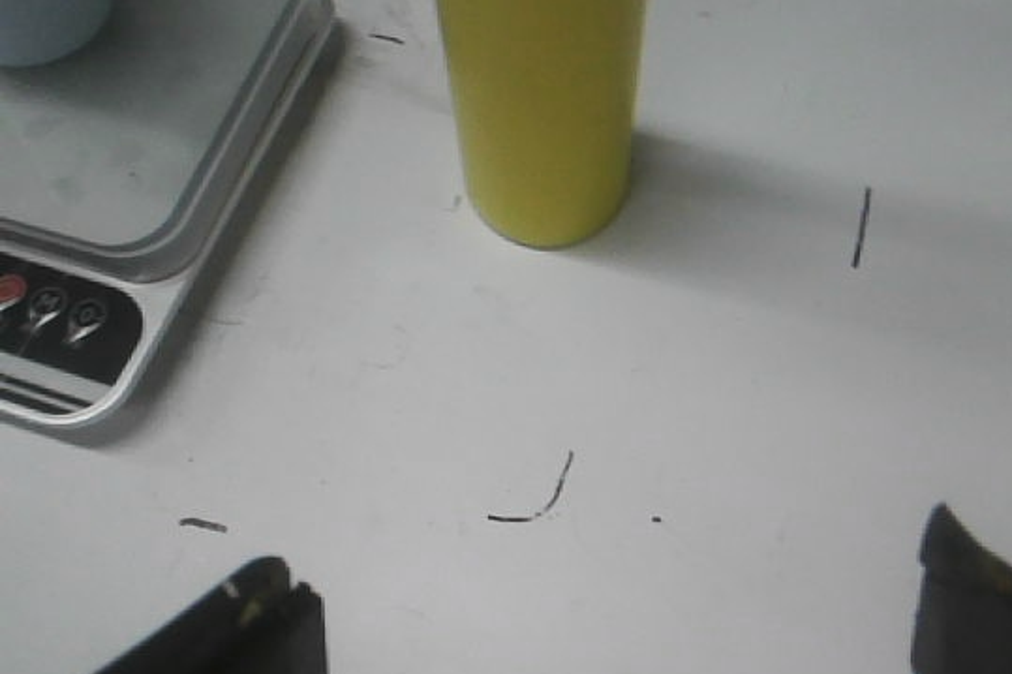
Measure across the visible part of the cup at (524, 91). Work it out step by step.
Physical size ~ 5.8 cm
Endpoints: (451, 91), (635, 91)
Size in pixels = 635 - 451 = 184 px
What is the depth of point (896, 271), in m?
0.355
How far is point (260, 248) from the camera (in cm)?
34.4
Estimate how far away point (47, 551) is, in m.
0.296
